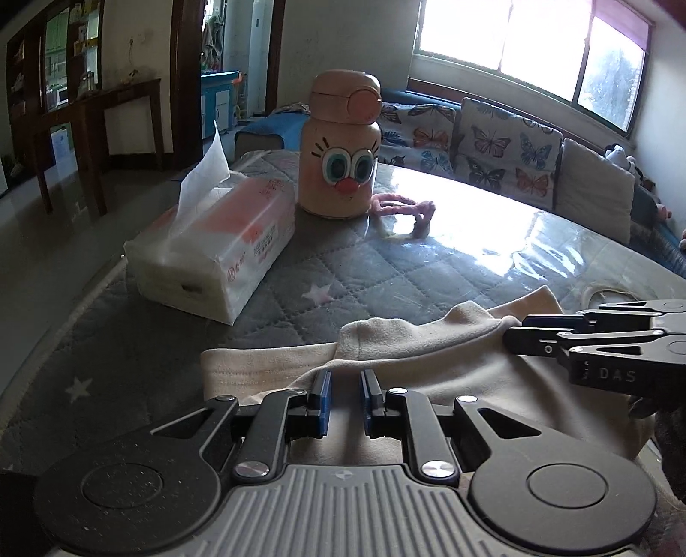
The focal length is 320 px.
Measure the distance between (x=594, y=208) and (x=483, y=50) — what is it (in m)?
1.523

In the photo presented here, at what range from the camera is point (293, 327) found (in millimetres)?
212

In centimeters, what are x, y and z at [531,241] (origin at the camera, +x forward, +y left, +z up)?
(36.4, -24.1, 7.8)

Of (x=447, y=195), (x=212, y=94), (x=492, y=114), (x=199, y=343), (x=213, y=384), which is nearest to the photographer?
(x=213, y=384)

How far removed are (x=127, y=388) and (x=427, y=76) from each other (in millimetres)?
2538

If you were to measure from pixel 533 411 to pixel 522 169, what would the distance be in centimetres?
168.4

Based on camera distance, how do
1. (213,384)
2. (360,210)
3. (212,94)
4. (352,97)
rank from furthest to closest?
(212,94) > (360,210) > (352,97) > (213,384)

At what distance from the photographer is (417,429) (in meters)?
0.078

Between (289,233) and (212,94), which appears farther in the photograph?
(212,94)

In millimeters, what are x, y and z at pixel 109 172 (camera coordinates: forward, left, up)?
(2097, 2128, 1158)

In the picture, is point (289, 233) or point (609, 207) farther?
point (609, 207)

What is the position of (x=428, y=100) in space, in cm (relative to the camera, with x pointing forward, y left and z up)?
(144.3, -44.0, 109.1)

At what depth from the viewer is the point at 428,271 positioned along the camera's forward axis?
0.278 metres

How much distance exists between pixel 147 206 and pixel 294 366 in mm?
2070

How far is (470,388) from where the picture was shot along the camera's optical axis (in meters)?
0.167

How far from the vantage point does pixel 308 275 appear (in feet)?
0.832

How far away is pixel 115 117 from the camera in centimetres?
177.9

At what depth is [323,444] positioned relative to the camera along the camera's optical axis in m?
0.143

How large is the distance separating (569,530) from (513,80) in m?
2.816

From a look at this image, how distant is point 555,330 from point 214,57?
407.6 centimetres

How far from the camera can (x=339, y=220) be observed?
32.4 cm

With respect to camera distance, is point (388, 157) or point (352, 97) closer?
point (352, 97)

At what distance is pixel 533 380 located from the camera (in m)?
0.174
